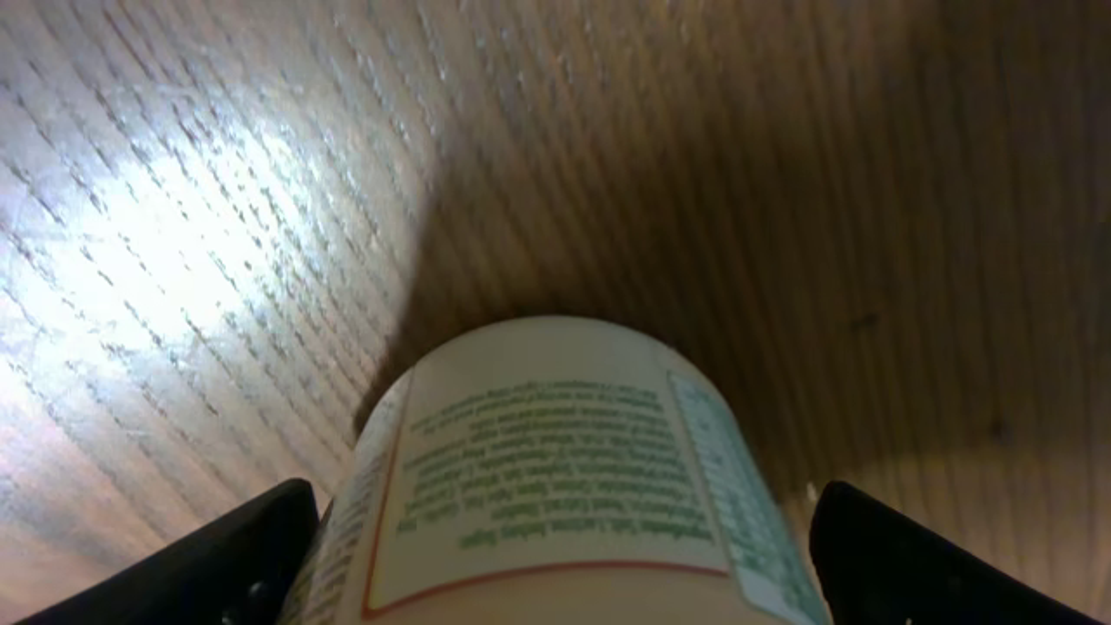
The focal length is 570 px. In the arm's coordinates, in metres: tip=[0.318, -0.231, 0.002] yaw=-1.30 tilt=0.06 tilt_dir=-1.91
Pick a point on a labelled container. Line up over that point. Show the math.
Labelled container: pixel (552, 500)
Spot straight below the gripper: (551, 461)
Error right in the image ≈ -0.001 m
Error up in the image ≈ 0.028 m, after correcting for the viewing angle (in raw pixels, the point is below the landing spot)
Image right, in the arm's axes = (cos(yaw), sin(yaw)) = (cos(-1.30), sin(-1.30)) = (0.267, -0.964)
Image up, in the arm's axes = (-sin(yaw), cos(yaw)) = (0.964, 0.267)
Move = error right × image right + error up × image up = -0.001 × (0.267, -0.964) + 0.028 × (0.964, 0.267) = (0.027, 0.008) m
New position = tip + move = (0.318, -0.231) + (0.027, 0.008) = (0.345, -0.223) m
Distance to move = √(0.027² + 0.008²) = 0.028 m
Already lined up (within 0.02 m)? 0.028 ≥ 0.02, so no
